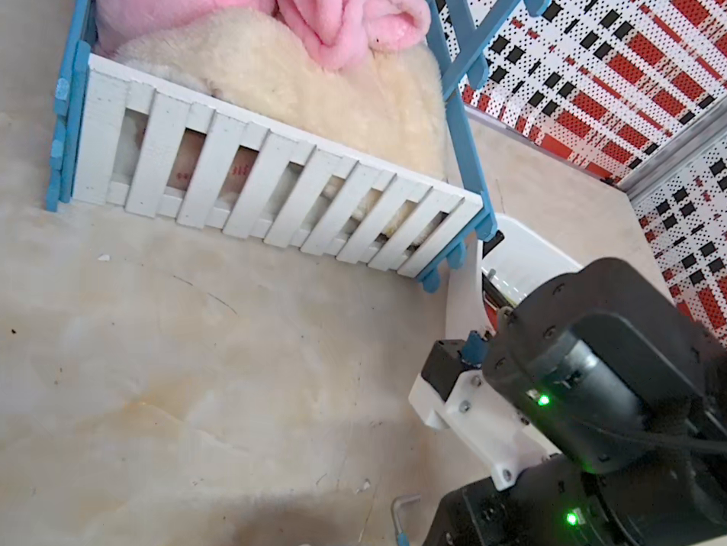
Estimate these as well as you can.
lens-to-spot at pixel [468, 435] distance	28 cm.
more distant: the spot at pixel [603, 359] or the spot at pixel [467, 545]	The spot at pixel [467, 545].
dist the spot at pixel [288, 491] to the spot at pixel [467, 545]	12 cm.
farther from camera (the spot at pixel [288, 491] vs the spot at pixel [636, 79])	The spot at pixel [636, 79].
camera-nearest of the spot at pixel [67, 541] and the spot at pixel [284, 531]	The spot at pixel [67, 541].
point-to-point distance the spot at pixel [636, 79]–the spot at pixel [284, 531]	81 cm.
